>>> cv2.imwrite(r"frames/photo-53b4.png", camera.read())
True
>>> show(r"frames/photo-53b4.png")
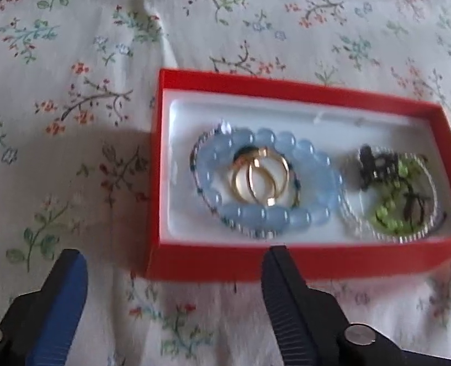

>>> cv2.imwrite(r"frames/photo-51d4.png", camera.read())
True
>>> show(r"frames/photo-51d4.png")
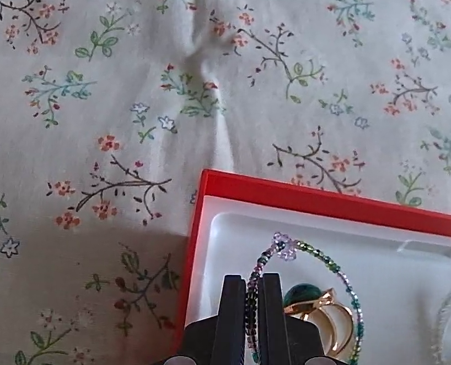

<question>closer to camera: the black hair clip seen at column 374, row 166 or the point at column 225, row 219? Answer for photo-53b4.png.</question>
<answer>the point at column 225, row 219</answer>
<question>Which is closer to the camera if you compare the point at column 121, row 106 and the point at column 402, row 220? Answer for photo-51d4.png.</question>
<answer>the point at column 402, row 220</answer>
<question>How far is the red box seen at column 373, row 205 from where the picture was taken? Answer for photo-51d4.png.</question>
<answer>6.1 inches</answer>
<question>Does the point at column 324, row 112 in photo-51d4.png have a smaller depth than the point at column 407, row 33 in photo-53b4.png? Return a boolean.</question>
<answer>true</answer>
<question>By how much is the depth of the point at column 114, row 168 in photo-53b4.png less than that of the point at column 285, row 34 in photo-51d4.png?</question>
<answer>1.6 inches</answer>
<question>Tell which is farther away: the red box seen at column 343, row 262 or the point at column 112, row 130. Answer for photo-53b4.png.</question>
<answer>the point at column 112, row 130</answer>
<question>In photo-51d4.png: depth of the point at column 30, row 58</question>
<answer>9.3 inches</answer>
